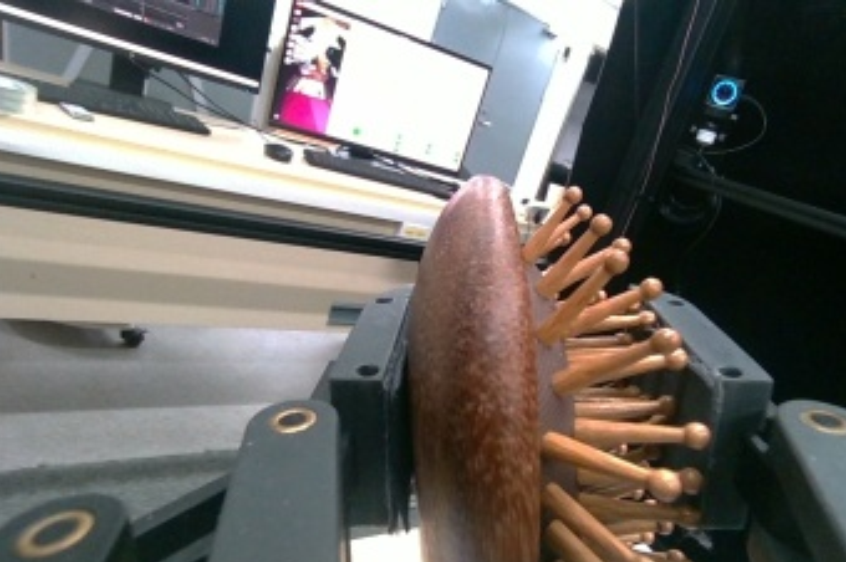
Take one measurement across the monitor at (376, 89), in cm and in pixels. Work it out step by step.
Real size ≈ 61.5 cm
Endpoints: (279, 60), (477, 119)
Size in pixels = sqrt((477 - 279)^2 + (119 - 60)^2) = 207 px
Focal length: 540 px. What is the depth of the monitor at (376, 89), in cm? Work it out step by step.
Depth = focal length * real size / size in pixels = 540 * 61.5 / 207 = 160.4 cm
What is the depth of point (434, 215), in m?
1.446
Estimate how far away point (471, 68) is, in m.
1.669
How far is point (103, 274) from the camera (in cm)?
116.6
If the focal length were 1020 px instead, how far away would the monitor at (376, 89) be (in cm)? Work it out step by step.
Depth = focal length * real size / size in pixels = 1020 * 61.5 / 207 = 303.0 cm
